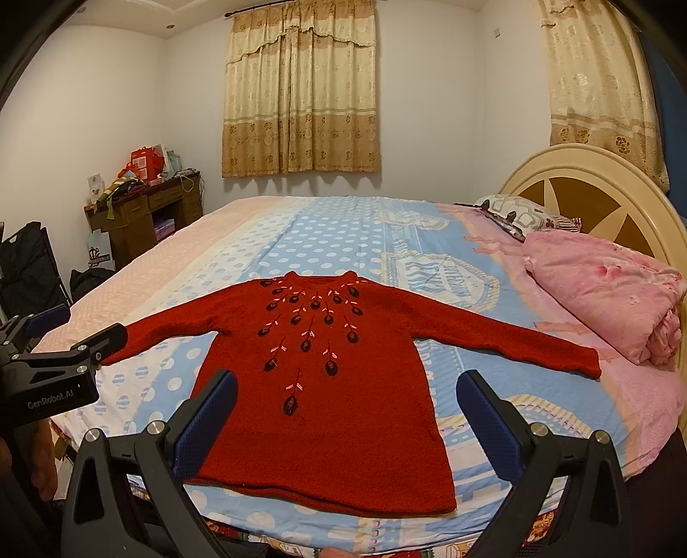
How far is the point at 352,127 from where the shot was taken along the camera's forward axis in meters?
1.97

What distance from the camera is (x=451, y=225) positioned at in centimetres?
108.6

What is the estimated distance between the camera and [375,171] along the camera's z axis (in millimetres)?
2176

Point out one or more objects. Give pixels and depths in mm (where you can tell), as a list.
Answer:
- folded pink blanket (609, 292)
- cream headboard (601, 189)
- patterned pillow (519, 214): 981 mm

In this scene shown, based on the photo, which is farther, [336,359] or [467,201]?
[467,201]

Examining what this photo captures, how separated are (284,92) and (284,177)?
866 millimetres

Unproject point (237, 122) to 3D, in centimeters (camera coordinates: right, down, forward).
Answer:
(-103.3, -165.8, 197.2)

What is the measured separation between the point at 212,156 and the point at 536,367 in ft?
9.72

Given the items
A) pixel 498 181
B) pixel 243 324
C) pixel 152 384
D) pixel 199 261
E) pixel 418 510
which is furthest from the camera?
pixel 498 181

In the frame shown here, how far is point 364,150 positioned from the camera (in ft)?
6.81

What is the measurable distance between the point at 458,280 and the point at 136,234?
7.017 feet

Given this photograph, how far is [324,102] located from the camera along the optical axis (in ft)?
6.14

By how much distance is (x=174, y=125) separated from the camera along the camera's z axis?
6.557ft

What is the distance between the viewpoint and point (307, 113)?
1.91 m

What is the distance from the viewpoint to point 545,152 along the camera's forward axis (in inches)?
40.21

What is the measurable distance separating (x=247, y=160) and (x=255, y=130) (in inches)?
12.18

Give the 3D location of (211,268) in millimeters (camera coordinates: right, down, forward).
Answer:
(-401, -82, 712)

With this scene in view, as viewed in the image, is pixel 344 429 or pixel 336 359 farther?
pixel 336 359
